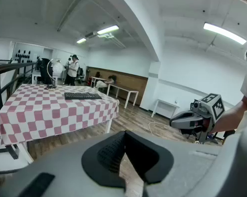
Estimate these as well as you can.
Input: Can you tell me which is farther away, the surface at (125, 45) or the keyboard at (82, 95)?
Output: The surface at (125, 45).
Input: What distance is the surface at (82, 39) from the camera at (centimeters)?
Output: 346.2cm.
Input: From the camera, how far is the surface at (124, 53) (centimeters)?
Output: 373.3cm.
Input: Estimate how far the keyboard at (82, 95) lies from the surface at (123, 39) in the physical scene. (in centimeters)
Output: 413.1cm.
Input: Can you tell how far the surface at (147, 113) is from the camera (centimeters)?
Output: 306.2cm.
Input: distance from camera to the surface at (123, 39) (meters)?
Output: 3.412m.
